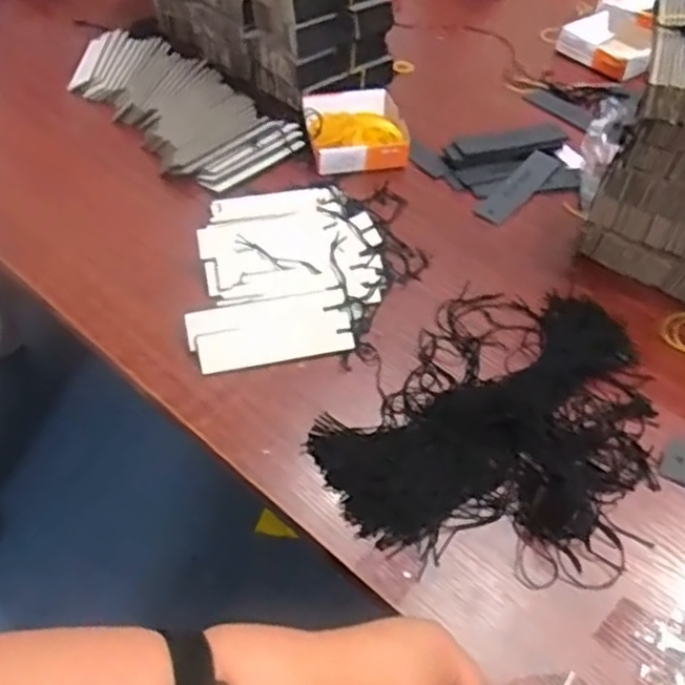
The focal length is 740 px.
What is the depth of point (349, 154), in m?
0.814
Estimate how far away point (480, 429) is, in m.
0.552
